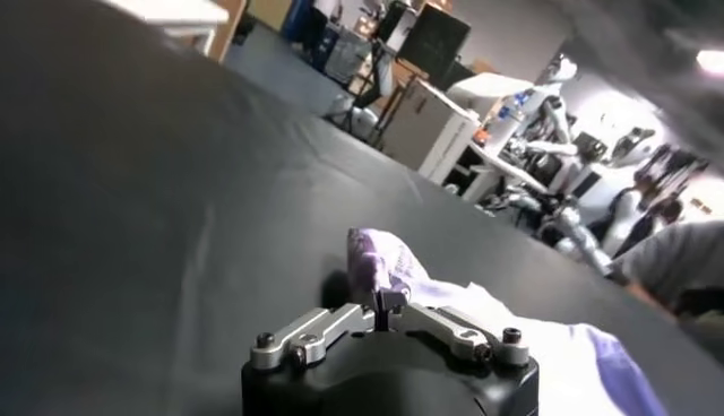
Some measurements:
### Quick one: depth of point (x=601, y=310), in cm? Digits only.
56.5

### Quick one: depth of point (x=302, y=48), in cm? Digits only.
646.4

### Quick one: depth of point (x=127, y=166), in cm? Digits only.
25.3

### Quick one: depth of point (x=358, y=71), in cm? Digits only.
572.2

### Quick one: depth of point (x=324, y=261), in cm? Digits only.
28.6

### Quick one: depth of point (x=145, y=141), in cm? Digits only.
28.9

